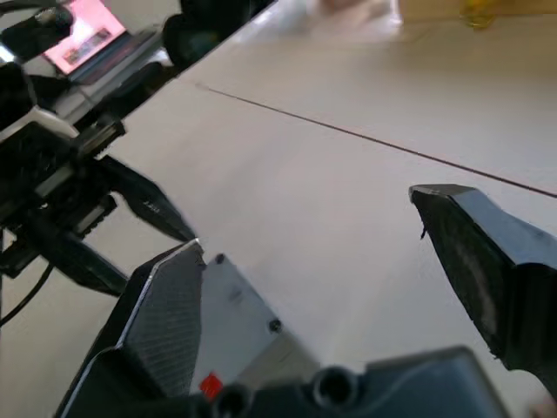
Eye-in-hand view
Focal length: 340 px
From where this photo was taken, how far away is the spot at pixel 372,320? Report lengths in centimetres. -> 19
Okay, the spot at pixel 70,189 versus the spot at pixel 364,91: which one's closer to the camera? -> spot at pixel 70,189
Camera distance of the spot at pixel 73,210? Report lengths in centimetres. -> 19
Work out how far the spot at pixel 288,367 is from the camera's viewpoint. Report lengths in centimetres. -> 18
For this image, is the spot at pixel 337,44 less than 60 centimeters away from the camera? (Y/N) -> Y
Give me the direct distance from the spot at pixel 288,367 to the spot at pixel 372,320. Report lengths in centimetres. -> 5
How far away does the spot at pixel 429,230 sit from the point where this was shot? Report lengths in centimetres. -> 9
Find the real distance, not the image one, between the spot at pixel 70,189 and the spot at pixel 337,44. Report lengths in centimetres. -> 43
